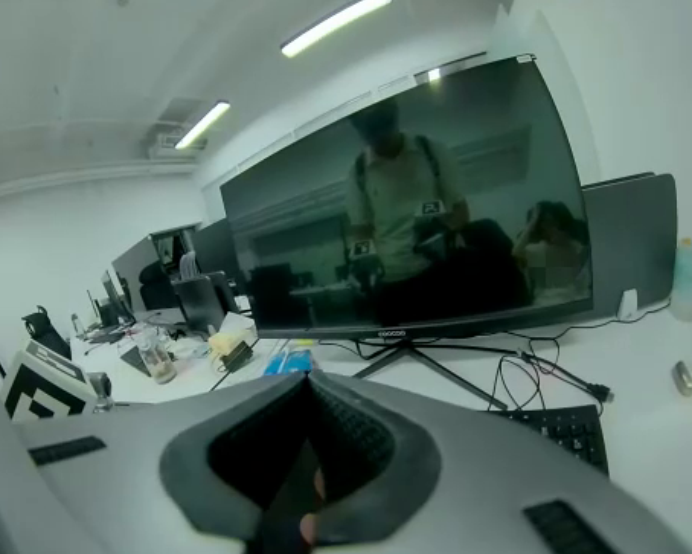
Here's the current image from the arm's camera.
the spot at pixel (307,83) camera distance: 8 feet
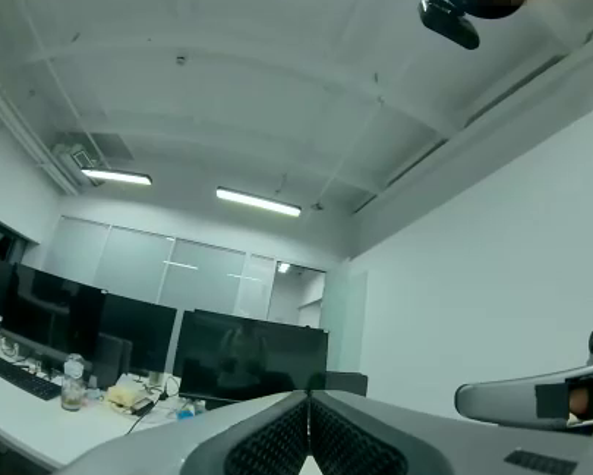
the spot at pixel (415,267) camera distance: 7 feet
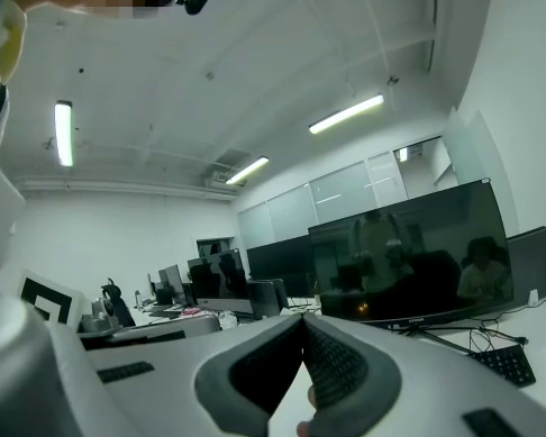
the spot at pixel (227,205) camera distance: 16 feet
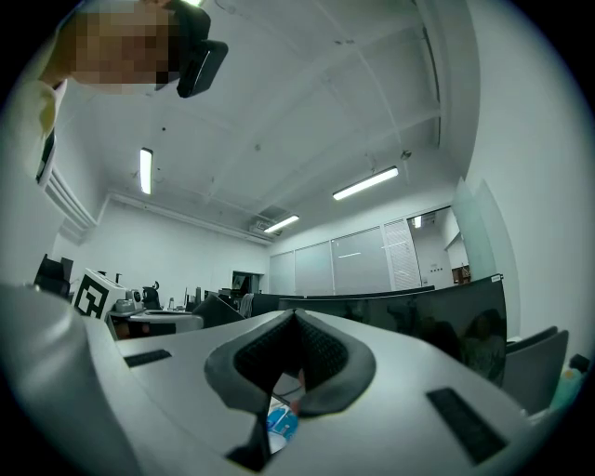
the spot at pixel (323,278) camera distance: 10 feet
